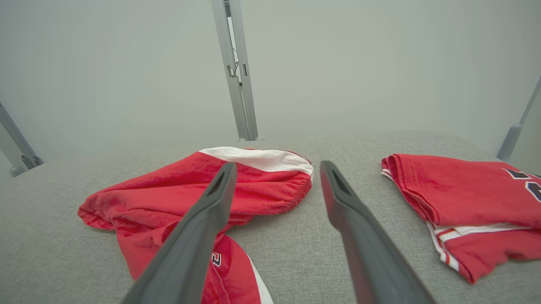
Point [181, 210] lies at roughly 8.4 inches from the camera.
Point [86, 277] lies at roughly 8.6 inches from the camera.
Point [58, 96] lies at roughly 30.2 inches from the camera.
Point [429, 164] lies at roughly 10.8 inches from the camera.
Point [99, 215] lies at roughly 10.9 inches from the camera.
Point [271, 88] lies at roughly 28.0 inches from the camera.
